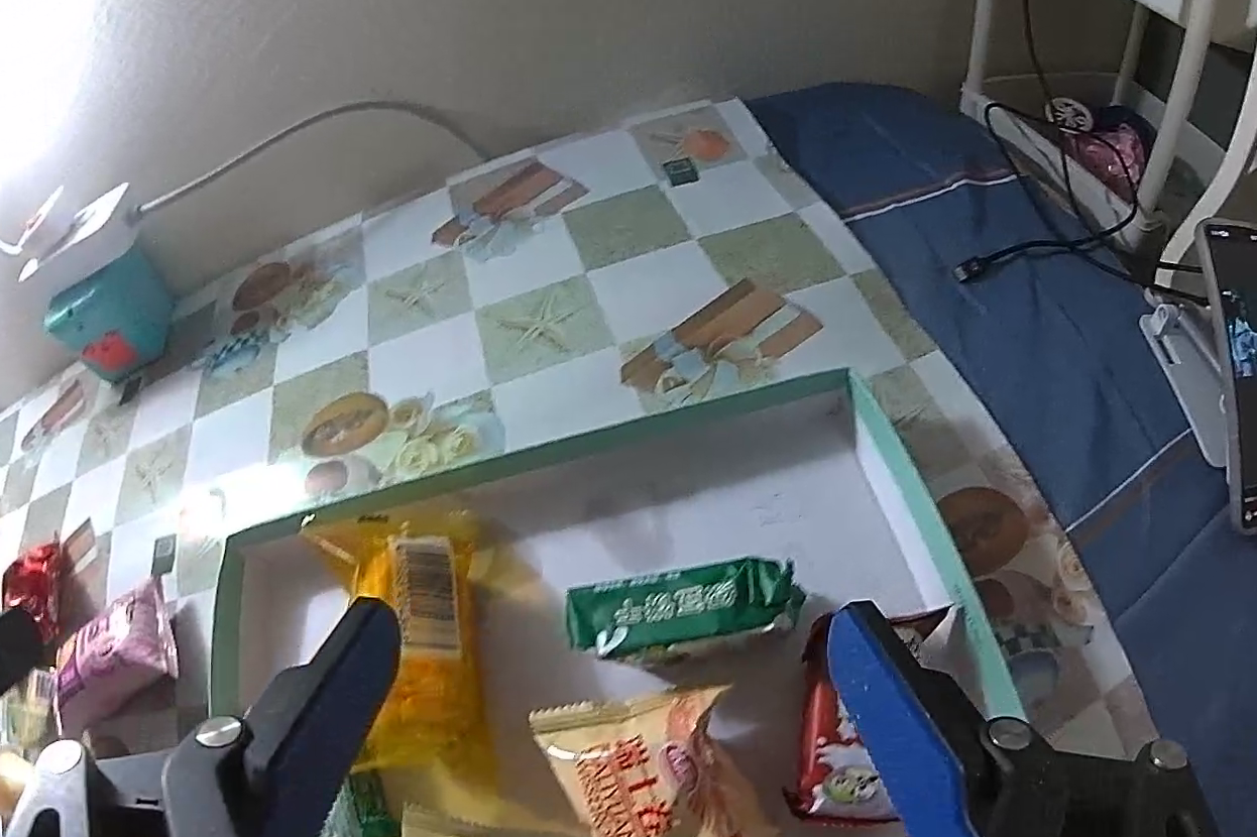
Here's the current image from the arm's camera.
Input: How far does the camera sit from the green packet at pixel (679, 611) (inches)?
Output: Approximately 7.3 inches.
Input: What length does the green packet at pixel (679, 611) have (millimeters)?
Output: 74 millimeters.
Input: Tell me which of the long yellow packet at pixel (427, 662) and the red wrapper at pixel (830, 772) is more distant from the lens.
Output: Farther: the long yellow packet
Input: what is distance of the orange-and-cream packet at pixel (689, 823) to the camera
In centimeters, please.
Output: Its depth is about 15.4 centimeters.
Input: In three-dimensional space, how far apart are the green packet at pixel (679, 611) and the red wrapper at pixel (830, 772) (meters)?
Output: Roughly 0.072 meters.
